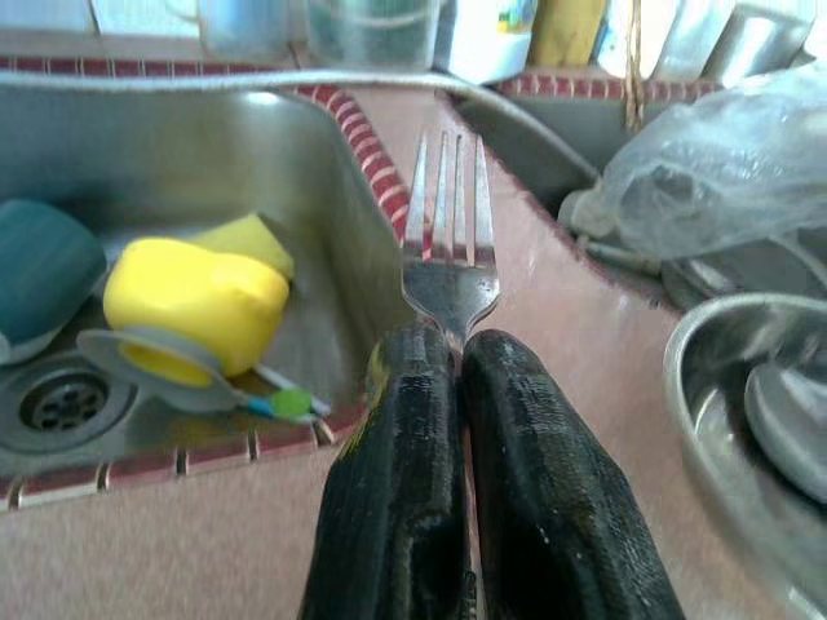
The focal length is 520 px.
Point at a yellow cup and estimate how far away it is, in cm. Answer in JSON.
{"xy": [220, 300], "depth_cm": 29.7}
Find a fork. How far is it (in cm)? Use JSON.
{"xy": [449, 280], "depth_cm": 12.6}
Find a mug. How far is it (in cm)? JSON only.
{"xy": [53, 261], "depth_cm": 34.2}
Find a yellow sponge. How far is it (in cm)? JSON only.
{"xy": [246, 235], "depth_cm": 42.6}
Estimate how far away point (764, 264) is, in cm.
50.2
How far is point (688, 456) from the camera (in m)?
0.142
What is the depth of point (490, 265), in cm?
13.0
